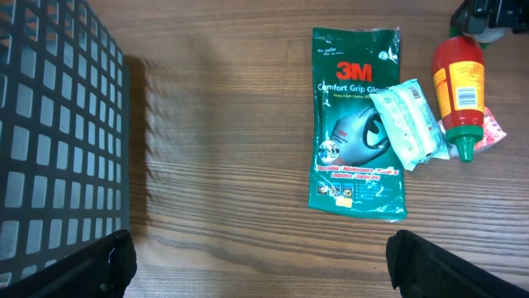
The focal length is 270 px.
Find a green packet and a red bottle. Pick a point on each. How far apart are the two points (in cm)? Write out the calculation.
Green packet: pixel (357, 173), depth ≈ 37.9 cm
Red bottle: pixel (458, 69), depth ≈ 36.4 cm
Offset in the image plane ≈ 19.7 cm
Depth offset = 37.9 - 36.4 = 1.5 cm
Straight-line distance = sqrt(offset in the image plane^2 + depth offset^2) = sqrt(19.7^2 + 1.5^2) = 19.8 cm
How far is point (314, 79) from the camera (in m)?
0.421
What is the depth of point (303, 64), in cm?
44.6
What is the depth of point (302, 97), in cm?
43.2
